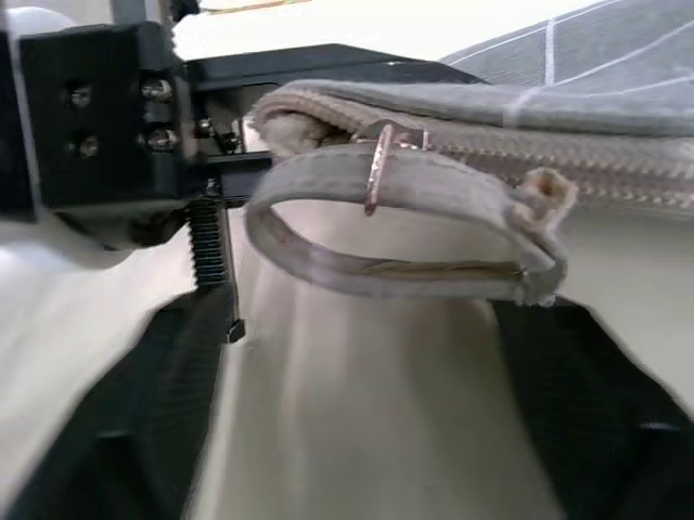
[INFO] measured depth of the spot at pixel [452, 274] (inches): 2.8
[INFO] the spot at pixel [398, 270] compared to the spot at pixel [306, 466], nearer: spot at pixel [398, 270]
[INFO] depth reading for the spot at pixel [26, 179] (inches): 3.1
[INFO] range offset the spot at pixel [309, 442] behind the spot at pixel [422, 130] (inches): 1.4
